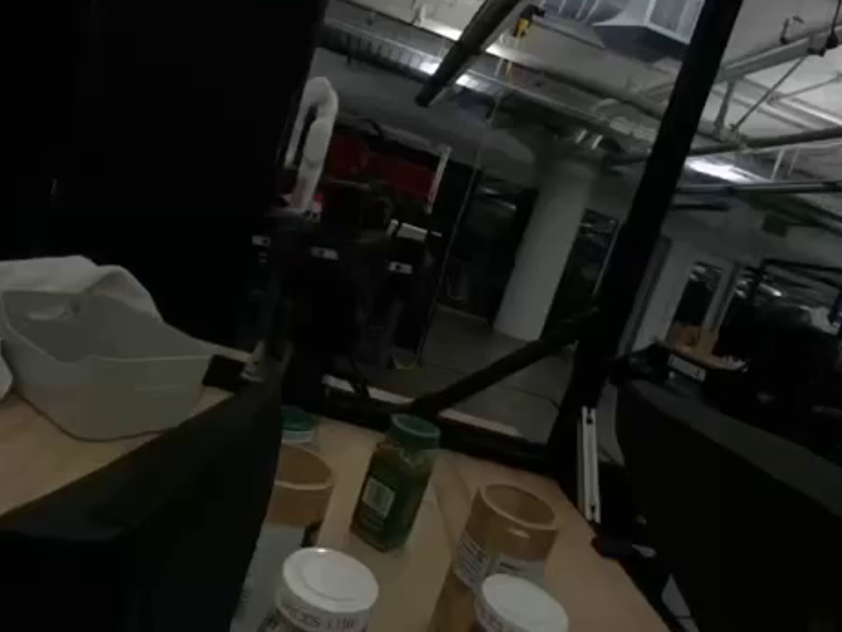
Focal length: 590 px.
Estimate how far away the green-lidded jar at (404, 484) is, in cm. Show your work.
Actual size ≈ 5.2 cm
Opposite edges: (368, 472), (425, 492)
Size in pixels = sqrt((425 - 368)^2 + (492 - 472)^2) = 60 px
Distance from the camera = focal length * actual size / size in pixels = 590 * 5.2 / 60 = 51.1 cm
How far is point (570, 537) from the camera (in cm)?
64.2
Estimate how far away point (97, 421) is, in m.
0.524
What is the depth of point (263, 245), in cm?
62.6
